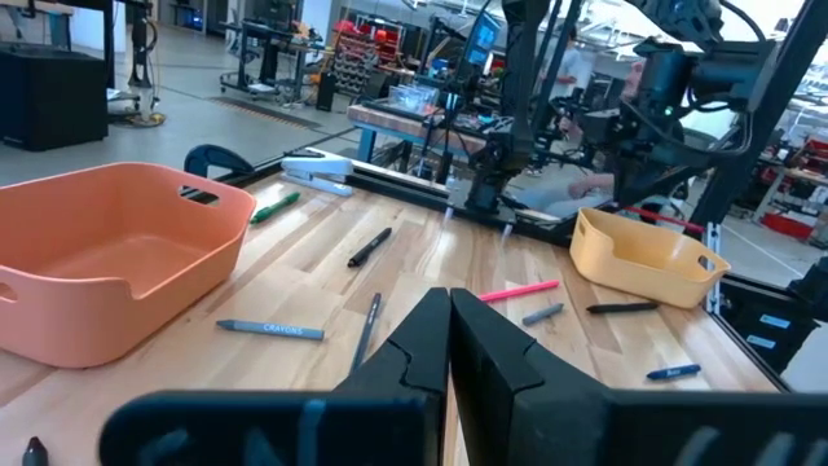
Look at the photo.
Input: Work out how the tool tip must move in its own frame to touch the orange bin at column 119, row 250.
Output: Left 29.7 centimetres, down 9.3 centimetres and forward 27.4 centimetres
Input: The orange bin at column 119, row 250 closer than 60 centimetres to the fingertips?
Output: Yes
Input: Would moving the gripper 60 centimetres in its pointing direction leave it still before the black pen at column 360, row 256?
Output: No
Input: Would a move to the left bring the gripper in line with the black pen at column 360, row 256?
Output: Yes
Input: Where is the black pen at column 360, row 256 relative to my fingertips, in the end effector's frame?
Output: Left 8.0 centimetres, down 14.2 centimetres and forward 37.6 centimetres
